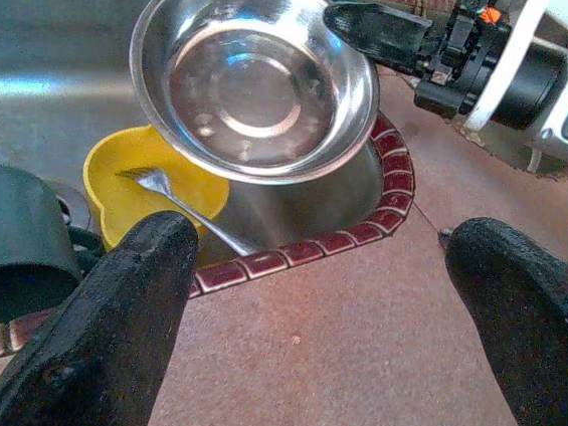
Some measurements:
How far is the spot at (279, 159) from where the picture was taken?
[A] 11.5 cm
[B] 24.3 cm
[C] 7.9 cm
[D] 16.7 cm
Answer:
[B]
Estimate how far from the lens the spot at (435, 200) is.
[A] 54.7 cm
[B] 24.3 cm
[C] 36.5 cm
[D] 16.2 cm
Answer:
[B]
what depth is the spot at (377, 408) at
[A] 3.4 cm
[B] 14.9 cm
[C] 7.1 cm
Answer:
[B]
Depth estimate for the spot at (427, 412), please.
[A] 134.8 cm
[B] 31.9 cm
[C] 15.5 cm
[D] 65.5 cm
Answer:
[C]
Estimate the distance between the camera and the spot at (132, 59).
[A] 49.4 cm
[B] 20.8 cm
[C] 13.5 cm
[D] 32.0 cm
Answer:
[B]
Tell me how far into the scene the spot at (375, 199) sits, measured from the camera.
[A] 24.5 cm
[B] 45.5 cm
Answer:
[A]
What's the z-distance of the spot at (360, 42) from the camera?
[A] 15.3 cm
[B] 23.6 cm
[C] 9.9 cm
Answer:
[B]
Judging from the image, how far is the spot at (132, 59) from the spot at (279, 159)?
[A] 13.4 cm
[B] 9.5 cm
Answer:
[B]
